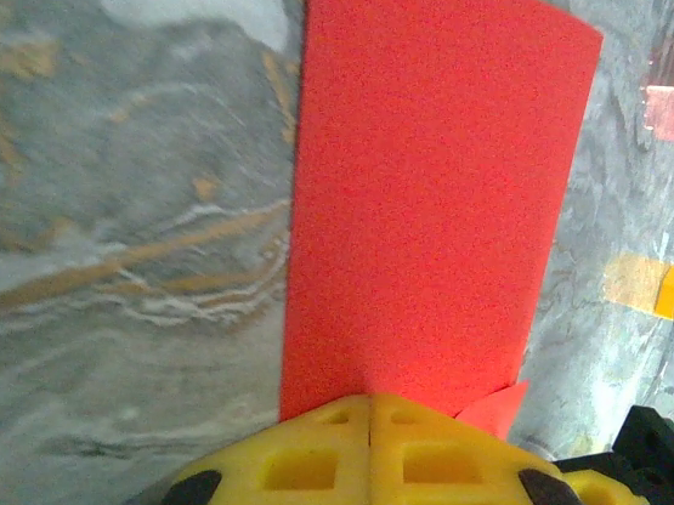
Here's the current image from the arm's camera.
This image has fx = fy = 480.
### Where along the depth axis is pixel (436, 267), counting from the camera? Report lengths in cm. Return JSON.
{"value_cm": 9.9}

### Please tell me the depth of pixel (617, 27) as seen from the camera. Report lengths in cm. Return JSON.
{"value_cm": 14.0}

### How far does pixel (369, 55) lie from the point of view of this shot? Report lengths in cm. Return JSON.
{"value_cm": 6.8}

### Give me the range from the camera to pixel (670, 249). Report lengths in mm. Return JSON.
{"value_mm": 349}

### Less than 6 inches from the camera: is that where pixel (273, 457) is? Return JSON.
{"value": true}

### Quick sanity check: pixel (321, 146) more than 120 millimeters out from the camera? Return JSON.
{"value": false}

